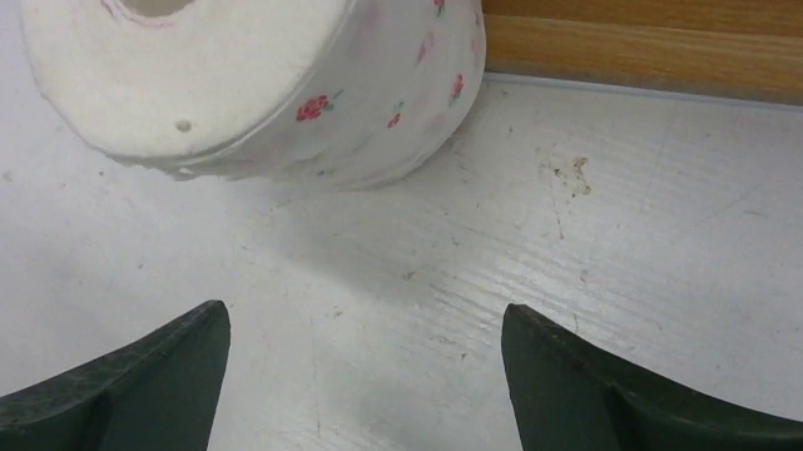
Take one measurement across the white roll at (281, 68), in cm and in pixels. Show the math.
Physical span ≈ 14.5 cm
Opposite edges: (34, 68), (482, 68)
Span in the image = 482 − 34 = 448 px
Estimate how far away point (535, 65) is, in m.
0.208
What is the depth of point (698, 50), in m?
0.188
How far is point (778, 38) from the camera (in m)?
0.180
